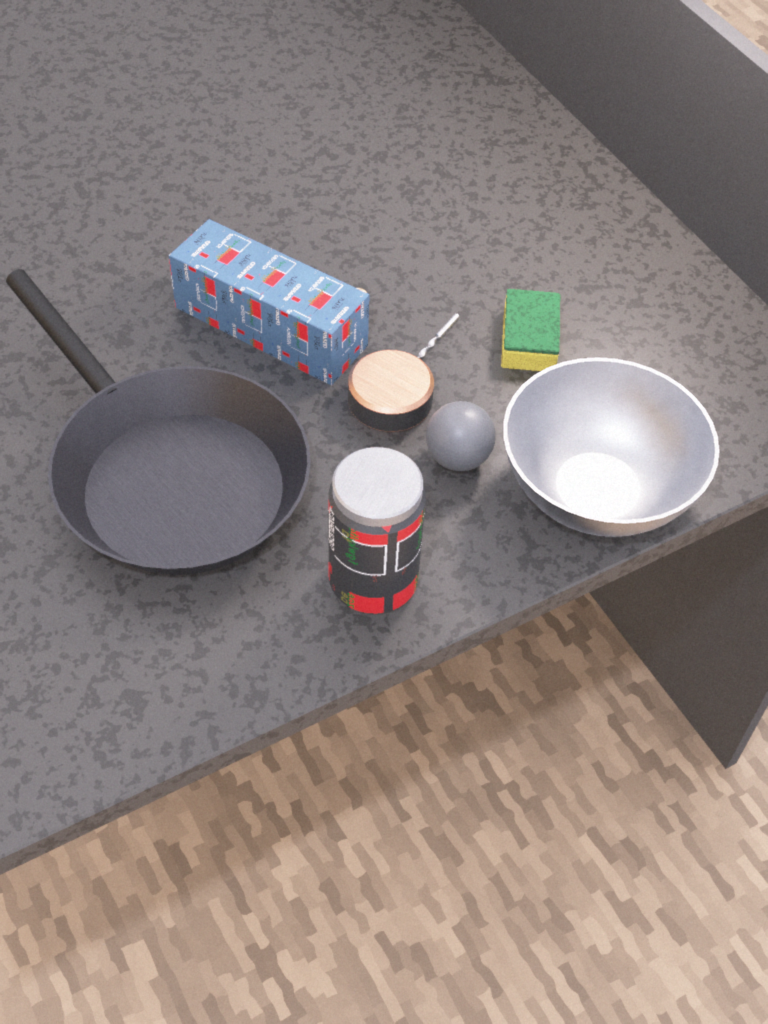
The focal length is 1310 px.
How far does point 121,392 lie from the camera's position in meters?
1.271

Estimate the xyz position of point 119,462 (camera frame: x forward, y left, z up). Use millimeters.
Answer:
(1261, 254, 47)

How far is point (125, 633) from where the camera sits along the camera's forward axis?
1.151m

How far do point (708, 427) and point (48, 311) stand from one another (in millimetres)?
647

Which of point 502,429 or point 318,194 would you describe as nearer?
point 502,429

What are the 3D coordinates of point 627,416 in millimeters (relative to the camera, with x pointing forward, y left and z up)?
(1285, -238, 93)

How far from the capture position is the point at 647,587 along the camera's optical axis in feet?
6.271

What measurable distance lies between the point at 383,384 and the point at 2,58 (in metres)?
0.745

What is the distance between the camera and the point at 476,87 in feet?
5.396

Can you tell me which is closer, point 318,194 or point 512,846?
point 318,194

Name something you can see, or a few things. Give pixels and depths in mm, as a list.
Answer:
- can [390,390]: 1286 mm
- ball [460,436]: 1223 mm

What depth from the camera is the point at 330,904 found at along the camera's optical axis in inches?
69.80

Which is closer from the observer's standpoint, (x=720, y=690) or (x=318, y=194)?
(x=318, y=194)

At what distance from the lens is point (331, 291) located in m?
1.311

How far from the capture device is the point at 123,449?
127.1cm

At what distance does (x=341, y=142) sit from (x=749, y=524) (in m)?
0.679

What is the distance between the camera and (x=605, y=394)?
50.51 inches

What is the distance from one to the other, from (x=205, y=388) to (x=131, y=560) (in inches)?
7.85
